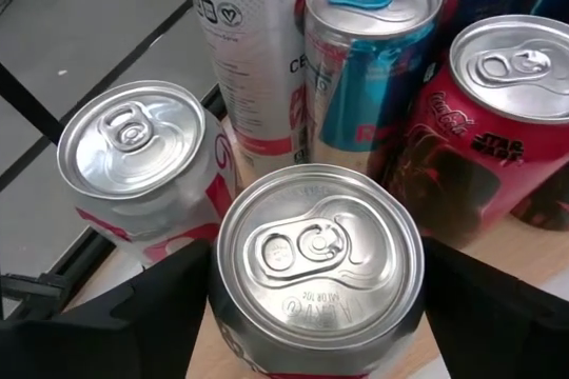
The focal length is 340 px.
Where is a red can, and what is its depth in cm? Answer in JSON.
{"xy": [504, 116], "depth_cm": 11.7}
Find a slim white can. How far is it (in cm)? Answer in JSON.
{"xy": [249, 73], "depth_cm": 16.7}
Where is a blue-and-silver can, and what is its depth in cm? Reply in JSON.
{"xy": [371, 73], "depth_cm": 13.5}
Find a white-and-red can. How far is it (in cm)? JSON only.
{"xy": [318, 253], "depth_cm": 8.8}
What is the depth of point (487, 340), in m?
0.07
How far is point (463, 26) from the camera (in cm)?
14.6
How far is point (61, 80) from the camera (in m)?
1.67
